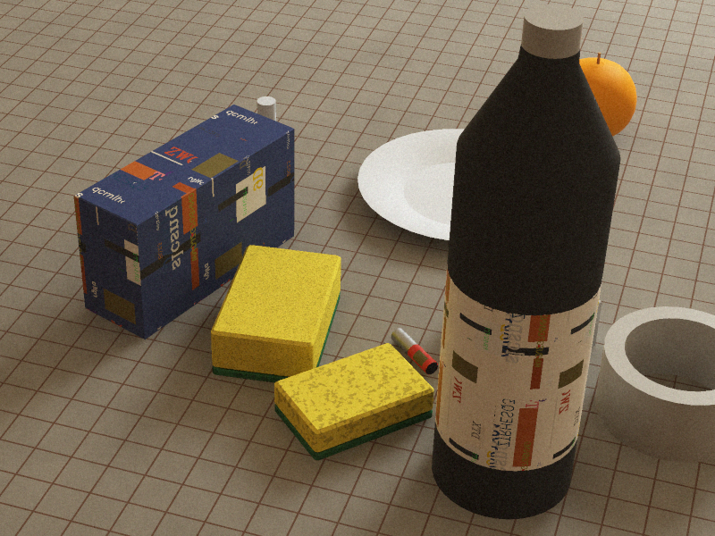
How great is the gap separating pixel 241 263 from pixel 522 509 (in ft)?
0.915

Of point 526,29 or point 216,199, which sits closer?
point 526,29

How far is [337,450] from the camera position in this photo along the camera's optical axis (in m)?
0.904

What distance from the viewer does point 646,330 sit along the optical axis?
95.5cm

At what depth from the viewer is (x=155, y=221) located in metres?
0.956

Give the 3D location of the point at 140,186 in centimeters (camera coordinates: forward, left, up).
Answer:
(98.0, 14.9, 5.6)

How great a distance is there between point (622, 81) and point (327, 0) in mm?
382

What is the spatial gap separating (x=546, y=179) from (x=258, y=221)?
372 millimetres

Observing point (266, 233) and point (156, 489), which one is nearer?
point (156, 489)

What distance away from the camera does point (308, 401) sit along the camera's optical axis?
35.80 inches

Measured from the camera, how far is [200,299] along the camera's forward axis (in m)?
1.034

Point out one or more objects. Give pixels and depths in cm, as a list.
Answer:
- battery (414, 351): 98.0 cm
- bottle (524, 278): 76.0 cm

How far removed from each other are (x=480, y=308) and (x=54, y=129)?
575mm

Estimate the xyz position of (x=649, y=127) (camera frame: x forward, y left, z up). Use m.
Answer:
(1.265, -0.259, 0.125)

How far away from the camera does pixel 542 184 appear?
2.392 ft

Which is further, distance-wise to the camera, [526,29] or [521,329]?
[521,329]

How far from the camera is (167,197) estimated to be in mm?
969

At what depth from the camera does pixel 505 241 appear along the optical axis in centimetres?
75.1
